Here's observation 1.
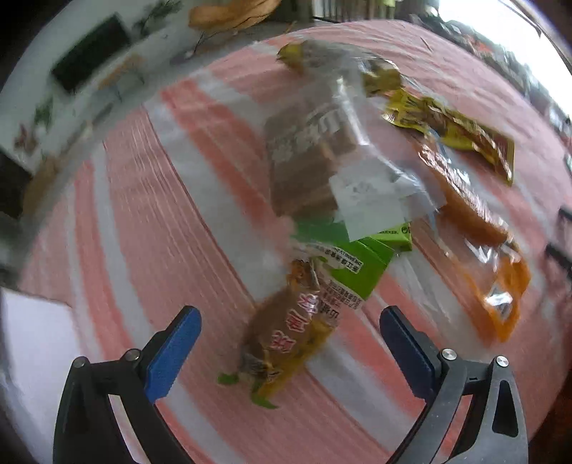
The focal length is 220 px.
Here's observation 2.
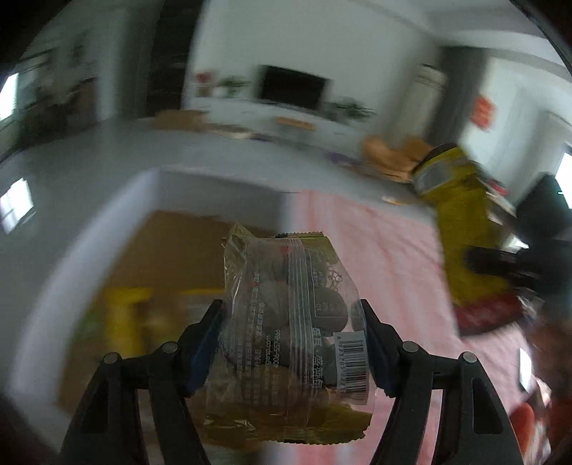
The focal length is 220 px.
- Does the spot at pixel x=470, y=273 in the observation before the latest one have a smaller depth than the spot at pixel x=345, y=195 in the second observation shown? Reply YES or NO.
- YES.
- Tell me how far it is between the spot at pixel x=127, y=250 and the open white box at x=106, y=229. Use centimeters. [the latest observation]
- 7.8 centimeters.
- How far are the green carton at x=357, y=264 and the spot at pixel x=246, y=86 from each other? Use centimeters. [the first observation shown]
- 24.1 centimeters.
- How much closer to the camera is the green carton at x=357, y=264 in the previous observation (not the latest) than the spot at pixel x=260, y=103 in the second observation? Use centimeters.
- 224.4 centimeters.
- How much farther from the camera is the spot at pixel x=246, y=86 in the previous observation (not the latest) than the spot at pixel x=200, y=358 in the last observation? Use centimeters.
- 13.9 centimeters.
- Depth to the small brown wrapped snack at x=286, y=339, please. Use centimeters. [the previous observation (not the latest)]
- 11.3 centimeters.
